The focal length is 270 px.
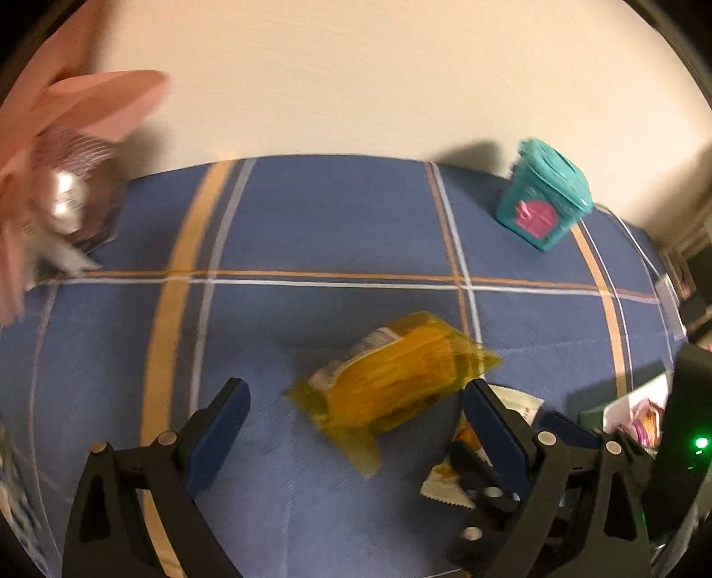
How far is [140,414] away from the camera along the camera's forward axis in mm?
142

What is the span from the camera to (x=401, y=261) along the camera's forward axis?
0.210 m

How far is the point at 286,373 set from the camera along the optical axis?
0.554 feet

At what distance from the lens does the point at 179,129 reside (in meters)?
0.203

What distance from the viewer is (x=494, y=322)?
19.6cm

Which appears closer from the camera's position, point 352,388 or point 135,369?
point 352,388

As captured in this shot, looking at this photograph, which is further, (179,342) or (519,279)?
(519,279)

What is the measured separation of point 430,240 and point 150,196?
29.8 centimetres

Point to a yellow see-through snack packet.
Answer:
(396, 378)

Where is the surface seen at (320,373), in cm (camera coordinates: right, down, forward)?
(-1.8, 3.7, 14.4)

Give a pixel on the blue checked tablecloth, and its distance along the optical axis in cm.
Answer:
[312, 222], 21.9 cm

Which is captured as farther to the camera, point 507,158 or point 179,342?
point 507,158

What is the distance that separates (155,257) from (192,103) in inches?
6.35

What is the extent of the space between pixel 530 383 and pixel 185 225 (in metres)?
0.327

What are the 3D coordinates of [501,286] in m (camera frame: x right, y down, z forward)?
(0.126, -0.016, 0.211)

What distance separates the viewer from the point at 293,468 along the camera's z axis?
145 millimetres

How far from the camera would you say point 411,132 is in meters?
0.241

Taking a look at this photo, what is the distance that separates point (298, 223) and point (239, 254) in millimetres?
55

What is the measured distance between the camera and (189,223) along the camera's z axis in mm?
211
